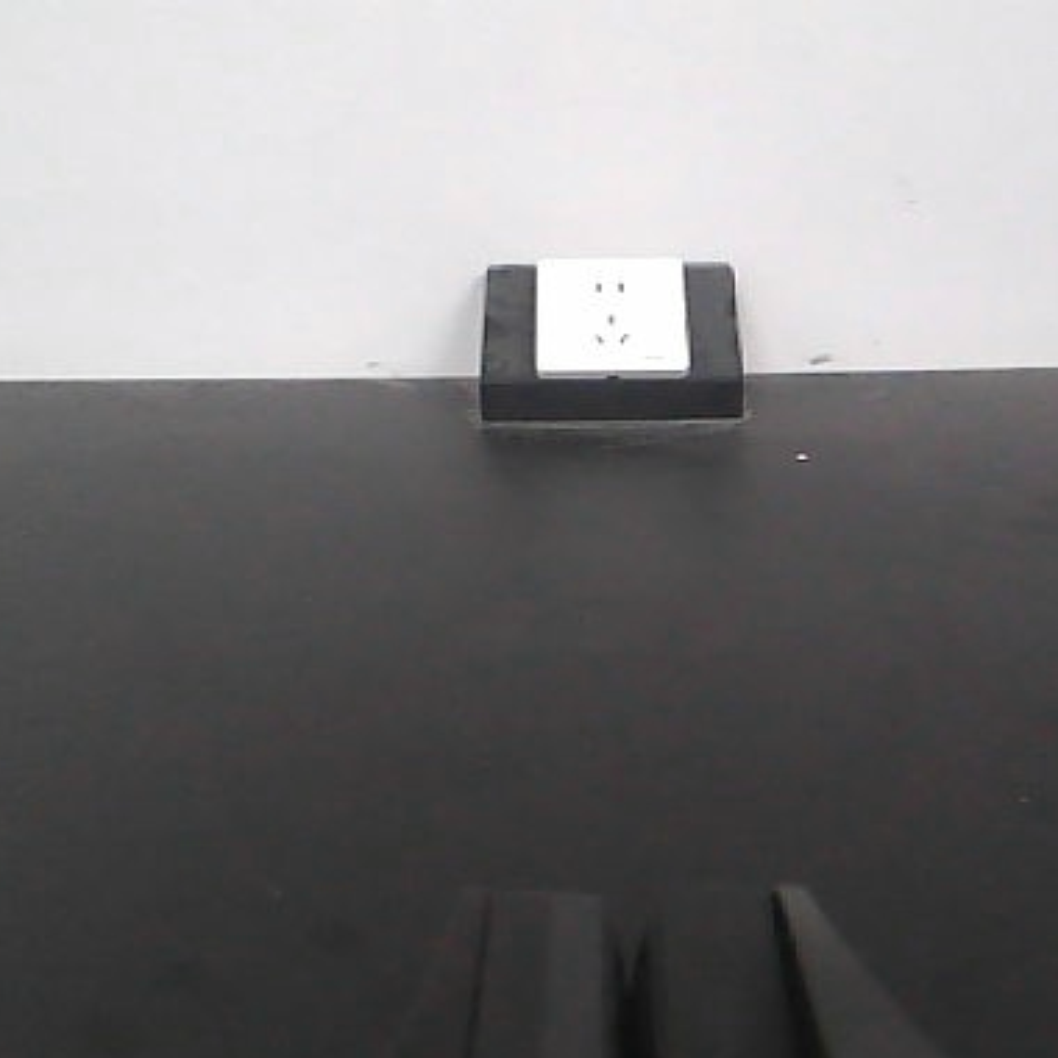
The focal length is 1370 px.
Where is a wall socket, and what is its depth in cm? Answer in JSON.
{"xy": [608, 313], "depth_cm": 78.1}
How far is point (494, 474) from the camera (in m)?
0.695
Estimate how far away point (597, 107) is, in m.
0.778
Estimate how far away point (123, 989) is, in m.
0.360
